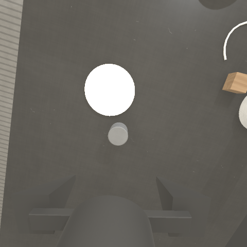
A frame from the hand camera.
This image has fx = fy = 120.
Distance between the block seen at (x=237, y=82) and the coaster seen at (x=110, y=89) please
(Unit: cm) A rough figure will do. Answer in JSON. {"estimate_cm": 22}
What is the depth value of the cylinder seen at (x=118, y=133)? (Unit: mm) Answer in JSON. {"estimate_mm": 217}
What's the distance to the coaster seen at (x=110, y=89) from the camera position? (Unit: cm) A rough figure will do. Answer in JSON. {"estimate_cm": 23}
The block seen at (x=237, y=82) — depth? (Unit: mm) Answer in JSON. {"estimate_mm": 210}
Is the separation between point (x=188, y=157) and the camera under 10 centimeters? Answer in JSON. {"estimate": false}
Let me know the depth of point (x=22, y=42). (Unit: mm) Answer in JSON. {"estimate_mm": 218}
